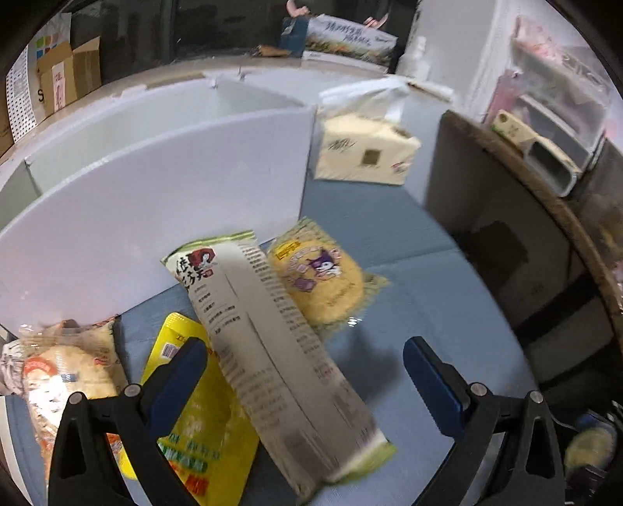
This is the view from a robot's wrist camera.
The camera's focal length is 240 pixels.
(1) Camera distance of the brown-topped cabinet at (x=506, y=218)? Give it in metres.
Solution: 0.818 metres.
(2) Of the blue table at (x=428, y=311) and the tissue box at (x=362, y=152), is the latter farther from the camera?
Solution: Yes.
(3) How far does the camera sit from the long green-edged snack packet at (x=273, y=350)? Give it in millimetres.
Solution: 112 millimetres.
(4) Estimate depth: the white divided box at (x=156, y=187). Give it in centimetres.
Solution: 10.7 centimetres.
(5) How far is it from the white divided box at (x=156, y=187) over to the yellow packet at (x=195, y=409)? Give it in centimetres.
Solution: 12.7 centimetres.
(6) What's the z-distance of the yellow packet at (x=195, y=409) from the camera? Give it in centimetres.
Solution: 11.0 centimetres.
